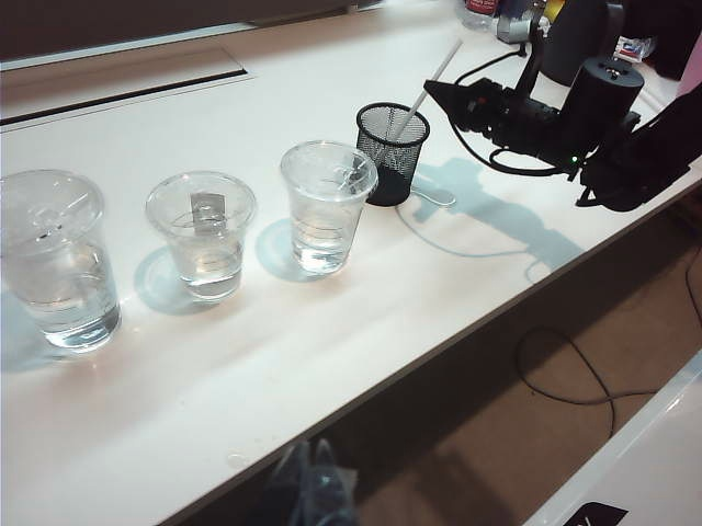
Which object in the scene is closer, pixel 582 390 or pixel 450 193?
pixel 450 193

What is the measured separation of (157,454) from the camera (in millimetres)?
408

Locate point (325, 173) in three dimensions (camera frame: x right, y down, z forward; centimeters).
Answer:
(-3.7, -9.4, 51.7)

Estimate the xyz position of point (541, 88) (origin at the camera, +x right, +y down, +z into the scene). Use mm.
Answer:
(340, -332, 941)

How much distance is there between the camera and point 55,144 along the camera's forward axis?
64.8cm

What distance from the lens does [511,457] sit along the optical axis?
1.172m

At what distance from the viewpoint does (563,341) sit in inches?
56.06

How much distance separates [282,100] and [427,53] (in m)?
0.352

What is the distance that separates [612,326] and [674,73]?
2.405 ft

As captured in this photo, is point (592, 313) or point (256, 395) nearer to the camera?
point (256, 395)

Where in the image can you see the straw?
(422, 94)

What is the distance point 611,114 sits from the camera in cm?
49.2

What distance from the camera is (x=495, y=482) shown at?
44.37 inches

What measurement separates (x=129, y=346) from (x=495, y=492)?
0.929 metres

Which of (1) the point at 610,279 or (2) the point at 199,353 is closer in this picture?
(2) the point at 199,353

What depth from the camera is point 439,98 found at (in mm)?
585

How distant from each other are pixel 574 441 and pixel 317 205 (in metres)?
1.056

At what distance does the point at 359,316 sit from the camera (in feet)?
1.739
